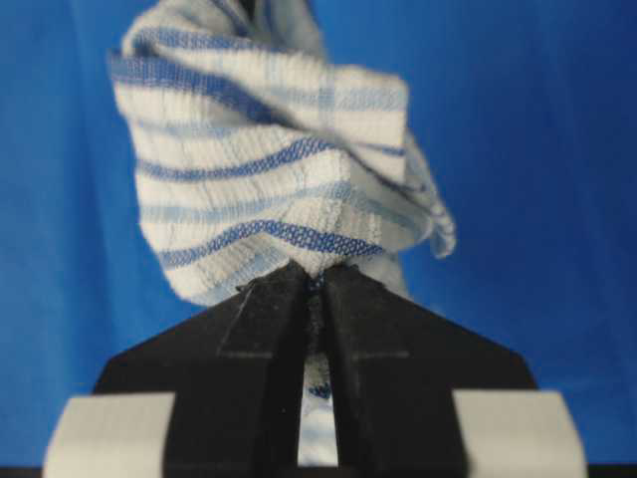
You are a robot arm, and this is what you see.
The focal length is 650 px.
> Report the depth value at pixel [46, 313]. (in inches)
13.9 in.
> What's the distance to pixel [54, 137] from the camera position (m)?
0.366 m.
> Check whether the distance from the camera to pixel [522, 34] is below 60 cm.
Yes.
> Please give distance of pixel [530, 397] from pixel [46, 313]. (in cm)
32.4 cm.
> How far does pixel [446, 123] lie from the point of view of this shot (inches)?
15.2 in.
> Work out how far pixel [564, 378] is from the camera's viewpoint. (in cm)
36.4 cm.
